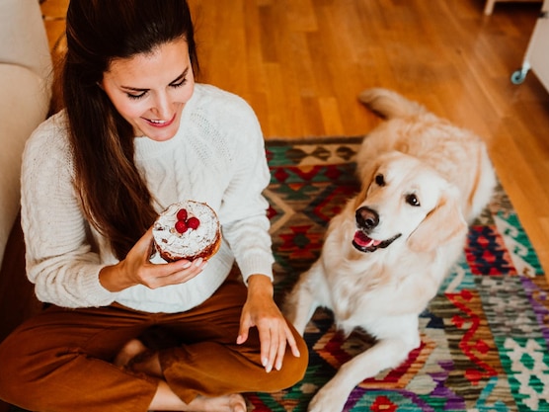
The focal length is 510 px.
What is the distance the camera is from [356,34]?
2.92 m

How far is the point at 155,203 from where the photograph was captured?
116 centimetres

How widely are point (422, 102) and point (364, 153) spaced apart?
70cm

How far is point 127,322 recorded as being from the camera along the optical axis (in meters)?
1.28

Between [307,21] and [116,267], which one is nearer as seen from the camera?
[116,267]

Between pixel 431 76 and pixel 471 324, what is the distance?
1.47 metres

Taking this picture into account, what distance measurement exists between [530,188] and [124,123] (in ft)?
5.69

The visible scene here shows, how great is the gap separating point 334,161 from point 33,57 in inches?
47.3

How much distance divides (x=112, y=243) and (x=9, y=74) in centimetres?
84

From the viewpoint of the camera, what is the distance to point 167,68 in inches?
34.9

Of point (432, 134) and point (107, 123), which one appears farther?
point (432, 134)

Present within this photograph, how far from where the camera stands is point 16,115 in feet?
5.01

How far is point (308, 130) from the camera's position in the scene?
2.28m

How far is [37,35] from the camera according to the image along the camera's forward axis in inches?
68.7

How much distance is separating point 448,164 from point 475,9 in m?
2.00

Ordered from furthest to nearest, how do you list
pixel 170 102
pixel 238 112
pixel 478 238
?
1. pixel 478 238
2. pixel 238 112
3. pixel 170 102

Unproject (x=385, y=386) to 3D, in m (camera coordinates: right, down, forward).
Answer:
(0.32, 0.53, 1.48)

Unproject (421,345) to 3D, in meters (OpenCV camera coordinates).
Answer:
(0.46, 0.44, 1.59)

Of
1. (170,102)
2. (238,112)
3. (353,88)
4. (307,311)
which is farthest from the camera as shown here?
(353,88)

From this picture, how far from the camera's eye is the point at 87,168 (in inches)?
40.3

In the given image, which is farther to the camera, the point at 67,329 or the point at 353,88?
the point at 353,88

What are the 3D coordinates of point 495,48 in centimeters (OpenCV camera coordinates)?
(123, -88, 284)

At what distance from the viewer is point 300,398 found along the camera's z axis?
1.45 meters
